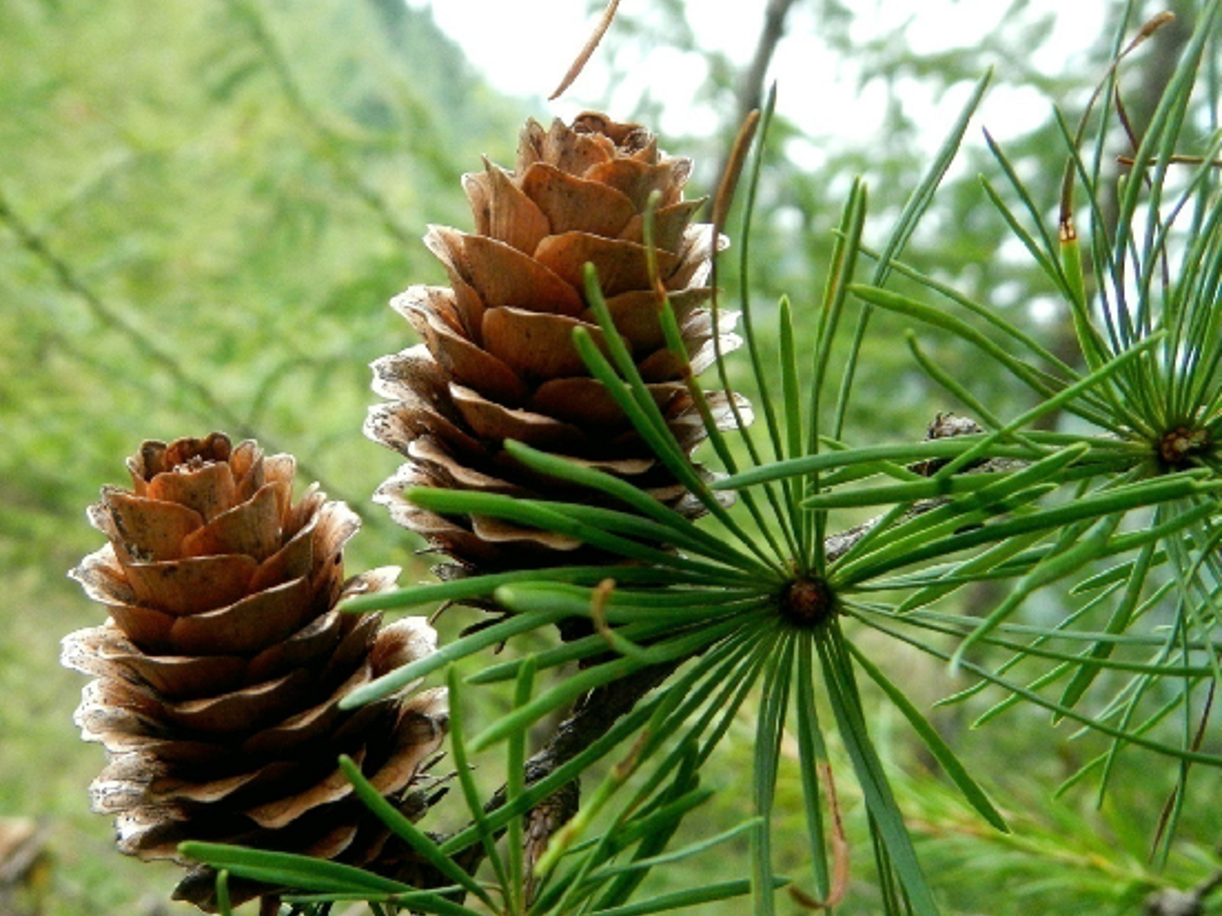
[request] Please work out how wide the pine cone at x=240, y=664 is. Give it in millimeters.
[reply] 25 mm.
